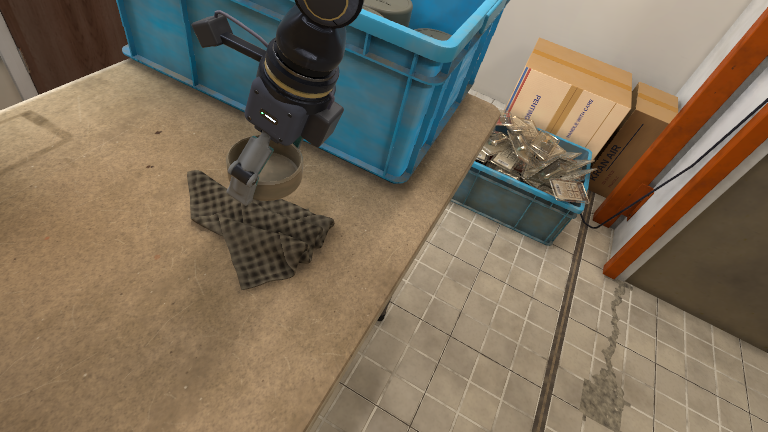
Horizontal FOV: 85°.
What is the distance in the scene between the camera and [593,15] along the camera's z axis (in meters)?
1.970

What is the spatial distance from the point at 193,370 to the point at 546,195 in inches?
55.05

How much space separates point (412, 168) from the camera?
65.9 cm

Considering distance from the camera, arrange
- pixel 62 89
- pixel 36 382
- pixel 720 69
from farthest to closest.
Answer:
pixel 720 69, pixel 62 89, pixel 36 382

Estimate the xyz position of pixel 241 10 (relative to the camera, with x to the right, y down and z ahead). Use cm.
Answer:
(-19.7, -28.4, 58.1)

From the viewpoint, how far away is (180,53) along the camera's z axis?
68.7 centimetres

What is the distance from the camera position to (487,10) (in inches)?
22.97

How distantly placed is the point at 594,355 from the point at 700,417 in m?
0.354

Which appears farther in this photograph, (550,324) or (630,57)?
(630,57)

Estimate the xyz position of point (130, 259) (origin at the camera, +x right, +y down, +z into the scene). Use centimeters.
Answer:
(-29.5, 5.1, 48.9)

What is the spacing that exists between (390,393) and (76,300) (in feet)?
3.033

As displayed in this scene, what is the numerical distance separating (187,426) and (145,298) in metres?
0.150

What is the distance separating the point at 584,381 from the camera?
1.344 meters

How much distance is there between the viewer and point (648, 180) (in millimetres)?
1662

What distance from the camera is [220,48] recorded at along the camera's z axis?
2.108ft

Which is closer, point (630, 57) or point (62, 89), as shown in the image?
point (62, 89)

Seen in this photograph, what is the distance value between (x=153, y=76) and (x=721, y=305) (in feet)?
6.292

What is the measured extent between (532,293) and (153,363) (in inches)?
53.90

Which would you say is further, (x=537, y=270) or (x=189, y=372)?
(x=537, y=270)

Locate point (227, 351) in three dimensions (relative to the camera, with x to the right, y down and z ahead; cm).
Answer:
(-16.4, 14.2, 44.1)

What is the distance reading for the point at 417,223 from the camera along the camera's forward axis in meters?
0.619

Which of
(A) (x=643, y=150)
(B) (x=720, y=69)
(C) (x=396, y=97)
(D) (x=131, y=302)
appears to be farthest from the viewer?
(A) (x=643, y=150)

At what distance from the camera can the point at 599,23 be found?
6.489ft
